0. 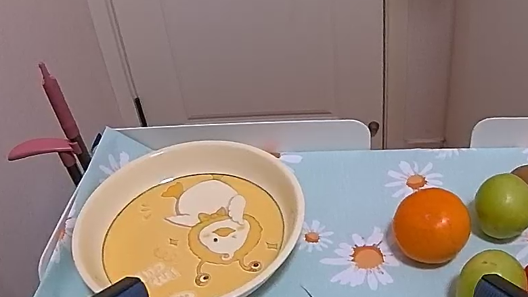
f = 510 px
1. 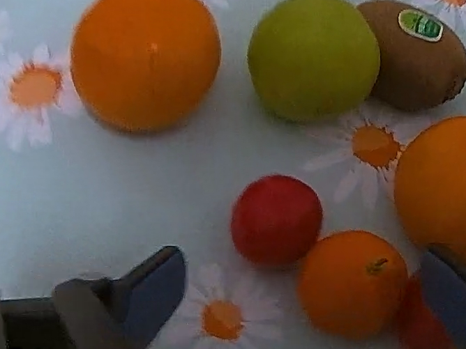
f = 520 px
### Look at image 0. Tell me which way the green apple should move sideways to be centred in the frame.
Left

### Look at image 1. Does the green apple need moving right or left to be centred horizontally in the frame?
Left

